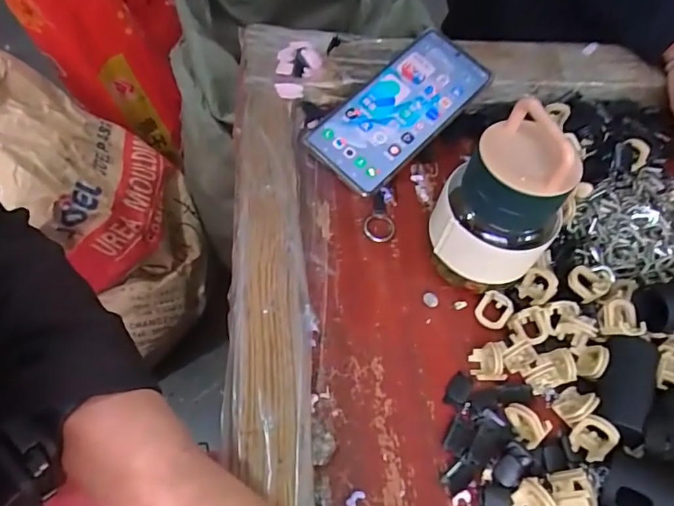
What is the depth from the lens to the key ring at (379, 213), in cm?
38.1
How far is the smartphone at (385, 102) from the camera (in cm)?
40.9
